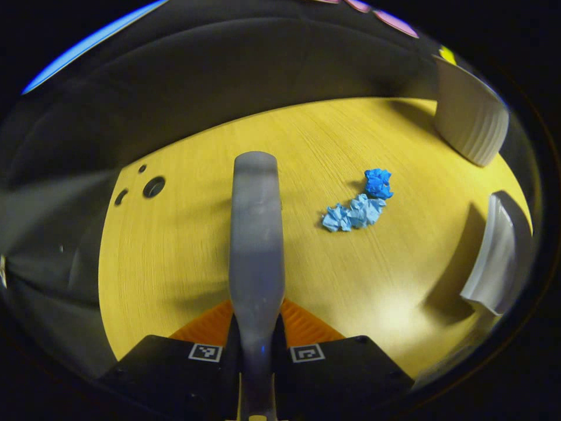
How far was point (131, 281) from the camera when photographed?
0.178m

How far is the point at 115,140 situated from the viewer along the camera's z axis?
217 mm

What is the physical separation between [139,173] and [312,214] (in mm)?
344

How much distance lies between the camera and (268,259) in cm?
10.6

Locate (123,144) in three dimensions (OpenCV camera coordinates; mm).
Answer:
(-287, -146, 236)

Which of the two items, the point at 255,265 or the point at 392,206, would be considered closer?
the point at 255,265

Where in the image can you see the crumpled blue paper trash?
(361, 205)

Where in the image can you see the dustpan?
(498,257)

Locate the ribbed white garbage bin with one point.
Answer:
(469, 117)

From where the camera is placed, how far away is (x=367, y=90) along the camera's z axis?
1.035ft

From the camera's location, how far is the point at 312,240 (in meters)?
0.194

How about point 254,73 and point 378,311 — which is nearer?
point 378,311

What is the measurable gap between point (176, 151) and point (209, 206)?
0.185 m

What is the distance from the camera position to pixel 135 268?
0.189 metres

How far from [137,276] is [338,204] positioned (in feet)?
0.917

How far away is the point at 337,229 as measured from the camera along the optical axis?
0.195 metres

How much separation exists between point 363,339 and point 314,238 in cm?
13.5

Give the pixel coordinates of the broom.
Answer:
(257,234)

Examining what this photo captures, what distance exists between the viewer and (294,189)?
232 millimetres

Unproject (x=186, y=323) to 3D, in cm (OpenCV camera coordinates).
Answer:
(-10.0, 14.3, 15.2)

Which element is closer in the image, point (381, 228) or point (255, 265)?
point (255, 265)
